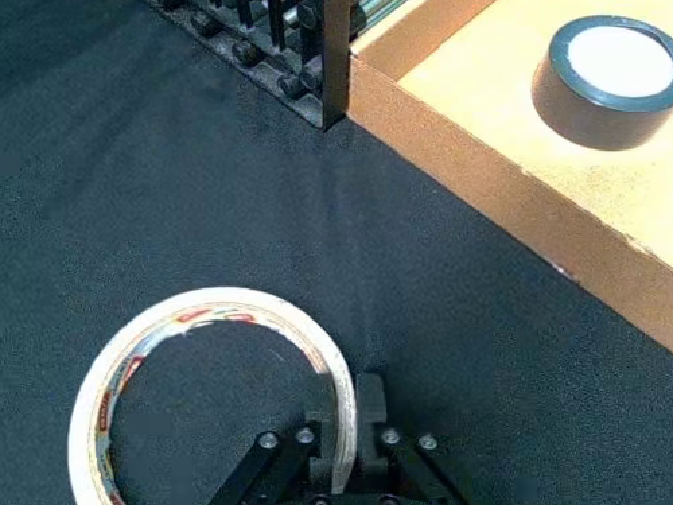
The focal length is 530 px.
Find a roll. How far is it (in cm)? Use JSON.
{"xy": [613, 77], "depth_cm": 22.1}
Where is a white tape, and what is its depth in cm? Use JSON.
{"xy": [191, 310], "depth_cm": 19.1}
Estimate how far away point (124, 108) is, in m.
0.254
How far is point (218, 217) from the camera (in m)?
0.221
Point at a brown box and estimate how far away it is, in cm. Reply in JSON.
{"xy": [646, 225], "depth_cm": 21.3}
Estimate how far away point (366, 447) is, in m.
0.154
